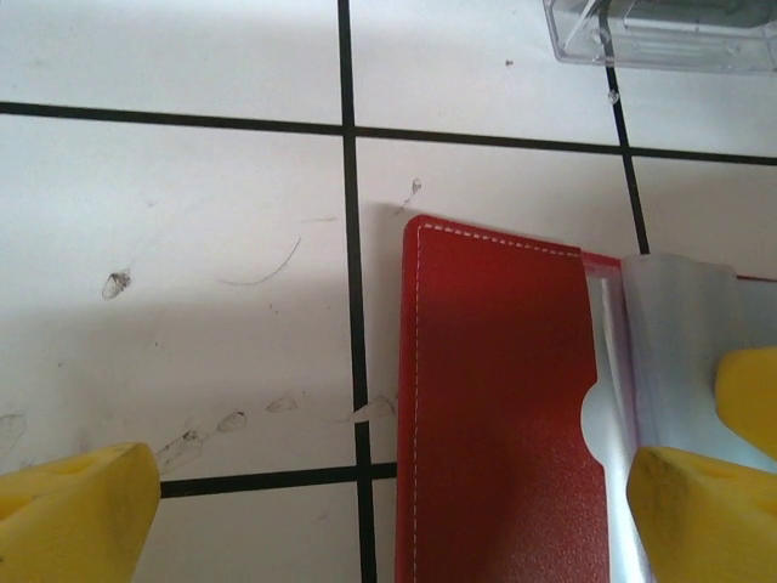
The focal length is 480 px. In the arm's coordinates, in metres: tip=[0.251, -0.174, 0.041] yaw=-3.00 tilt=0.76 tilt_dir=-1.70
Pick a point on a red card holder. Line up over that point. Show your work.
Red card holder: pixel (503, 503)
Where the gripper would land: (360, 457)
Gap right in the image ≈ 0.035 m
Gap up in the image ≈ -0.011 m
Image right, in the arm's axes = (cos(yaw), sin(yaw)) = (cos(-3.00), sin(-3.00)) = (-0.990, -0.141)
Image up, in the arm's axes = (-sin(yaw), cos(yaw)) = (0.141, -0.990)
Move = gap right · image right + gap up · image up = 0.035 · (-0.990, -0.141) + (-0.011) · (0.141, -0.990) = (-0.036, 0.006) m
New position = tip + move = (0.251, -0.174) + (-0.036, 0.006) = (0.215, -0.168) m
Length of the move = √((-0.036)² + 0.006²) = 0.036 m
Lined up to begin with (within 0.02 m)? 0.036 ≥ 0.02, so no
